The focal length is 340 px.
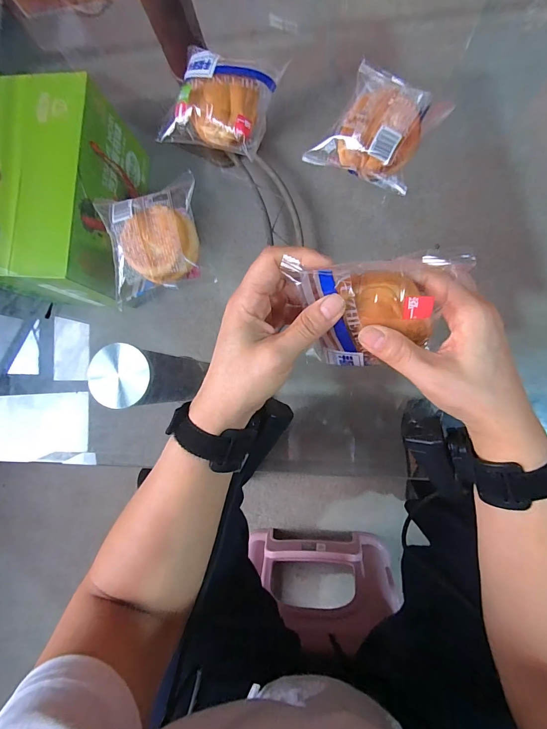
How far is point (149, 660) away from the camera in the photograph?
0.830 feet

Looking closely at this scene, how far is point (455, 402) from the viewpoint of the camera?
8.87 inches

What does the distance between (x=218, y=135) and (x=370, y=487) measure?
2.371 ft

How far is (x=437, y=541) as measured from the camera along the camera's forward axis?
389mm

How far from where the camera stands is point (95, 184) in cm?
69.7

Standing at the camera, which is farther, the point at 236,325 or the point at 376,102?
the point at 376,102

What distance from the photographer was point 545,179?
77.5 cm

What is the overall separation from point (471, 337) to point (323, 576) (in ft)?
2.424

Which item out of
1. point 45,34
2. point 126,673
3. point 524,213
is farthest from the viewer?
point 45,34

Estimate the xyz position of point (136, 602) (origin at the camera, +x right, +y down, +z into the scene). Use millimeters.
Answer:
(-104, 182, 258)

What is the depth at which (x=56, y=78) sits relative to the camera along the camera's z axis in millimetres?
640

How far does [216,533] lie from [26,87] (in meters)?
0.877

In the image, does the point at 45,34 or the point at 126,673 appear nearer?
the point at 126,673

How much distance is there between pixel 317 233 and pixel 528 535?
74.4 centimetres

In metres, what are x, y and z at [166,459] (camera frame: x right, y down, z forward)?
(-0.083, 0.074, 0.262)

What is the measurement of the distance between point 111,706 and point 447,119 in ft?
3.493

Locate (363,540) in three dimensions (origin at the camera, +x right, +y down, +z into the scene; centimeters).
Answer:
(19.9, 39.2, 75.3)

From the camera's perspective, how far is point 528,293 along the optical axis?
753mm

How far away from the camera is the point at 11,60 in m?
0.988

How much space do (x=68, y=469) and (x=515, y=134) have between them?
1.353 meters

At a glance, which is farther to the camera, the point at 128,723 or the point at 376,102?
the point at 376,102

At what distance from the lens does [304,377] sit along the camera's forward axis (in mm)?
866

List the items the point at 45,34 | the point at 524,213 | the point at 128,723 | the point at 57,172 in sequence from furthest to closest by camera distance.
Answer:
the point at 45,34, the point at 524,213, the point at 57,172, the point at 128,723
